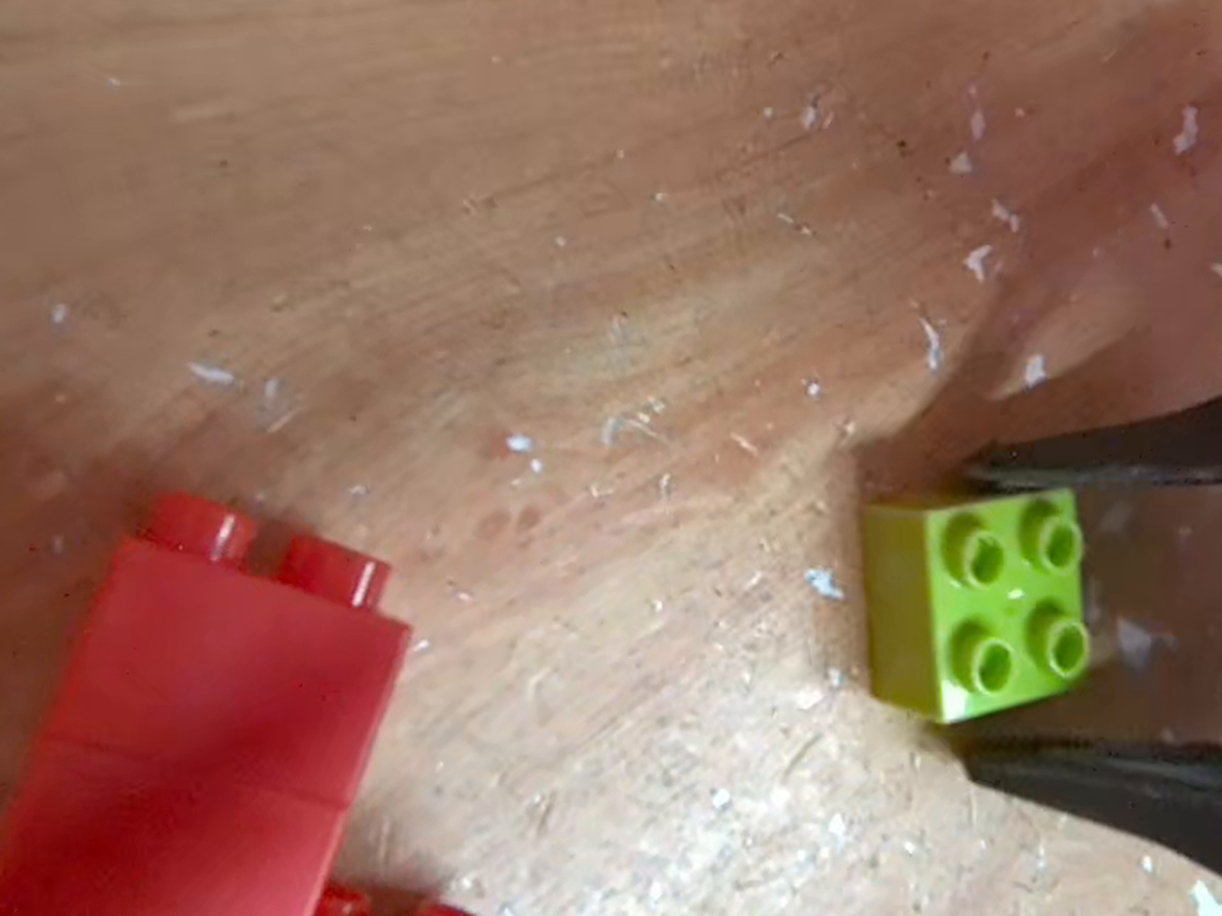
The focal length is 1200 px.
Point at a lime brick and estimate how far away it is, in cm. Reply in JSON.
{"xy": [983, 641], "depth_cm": 19.2}
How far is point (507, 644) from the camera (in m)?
0.17
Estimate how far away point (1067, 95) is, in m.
0.23
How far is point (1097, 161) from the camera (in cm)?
23.7
